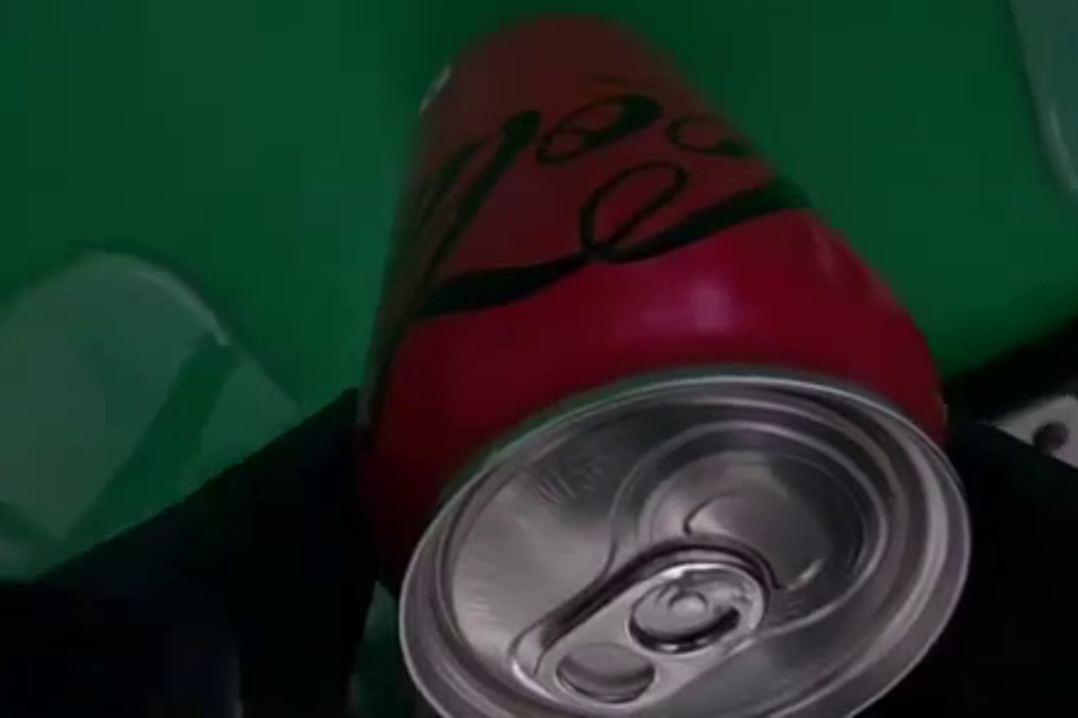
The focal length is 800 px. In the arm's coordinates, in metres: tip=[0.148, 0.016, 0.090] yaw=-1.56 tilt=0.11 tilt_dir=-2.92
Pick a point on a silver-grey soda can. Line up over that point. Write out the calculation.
Silver-grey soda can: pixel (692, 557)
Where the gripper would land: (621, 415)
Offset right in the image ≈ 0.002 m
Offset up in the image ≈ 0.008 m, after correcting for the viewing angle (in raw pixels, the point is below the landing spot)
Image right, in the arm's axes = (cos(yaw), sin(yaw)) = (cos(-1.56), sin(-1.56)) = (0.011, -1.000)
Image up, in the arm's axes = (-sin(yaw), cos(yaw)) = (1.000, 0.011)
Move = offset right * image right + offset up * image up = 0.002 * (0.011, -1.000) + 0.008 * (1.000, 0.011) = (0.008, -0.002) m
Target = tip + move = (0.148, 0.016) + (0.008, -0.002) = (0.156, 0.014) m
Length of the move = sqrt(0.008^2 + (-0.002)^2) = 0.008 m
Lined up before moving (within 0.02 m)? 0.008 < 0.02, so yes
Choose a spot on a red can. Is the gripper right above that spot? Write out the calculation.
Red can: pixel (616, 253)
Where the gripper would land: (621, 415)
Offset right in the image ≈ -0.005 m
Offset up in the image ≈ 0.034 m
Image right, in the arm's axes = (cos(yaw), sin(yaw)) = (cos(-1.56), sin(-1.56)) = (0.011, -1.000)
Image up, in the arm's axes = (-sin(yaw), cos(yaw)) = (1.000, 0.011)
Move = offset right * image right + offset up * image up = -0.005 * (0.011, -1.000) + 0.034 * (1.000, 0.011) = (0.034, 0.005) m
Target = tip + move = (0.148, 0.016) + (0.034, 0.005) = (0.182, 0.021) m
Length of the move = sqrt(0.034^2 + 0.005^2) = 0.034 m
Lined up (within 0.02 m)? 0.034 >= 0.02, so no
